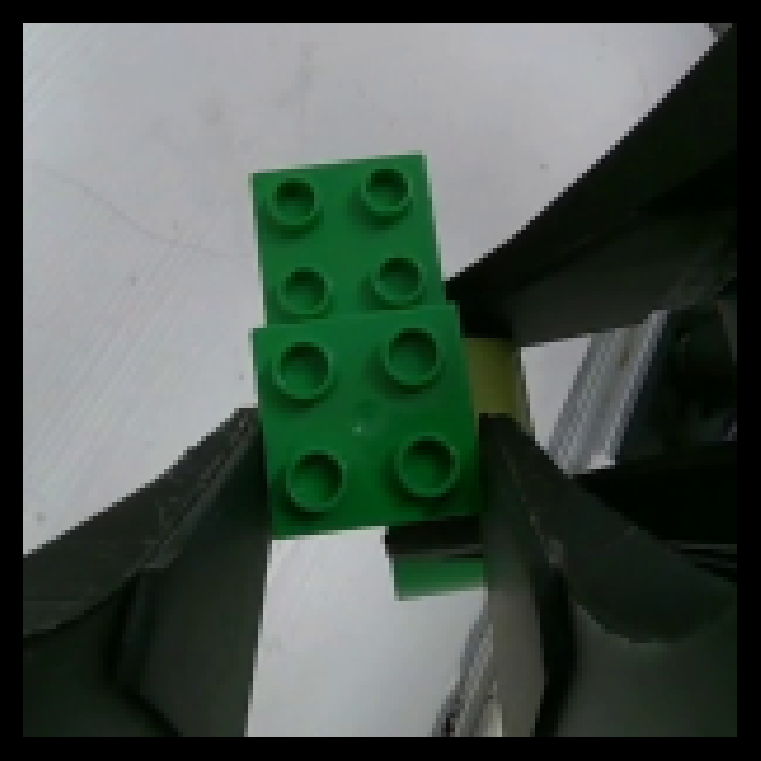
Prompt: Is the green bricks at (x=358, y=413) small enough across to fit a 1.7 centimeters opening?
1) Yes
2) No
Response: 2)

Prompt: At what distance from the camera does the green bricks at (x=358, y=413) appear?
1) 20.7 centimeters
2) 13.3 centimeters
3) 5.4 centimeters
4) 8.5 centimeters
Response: 2)

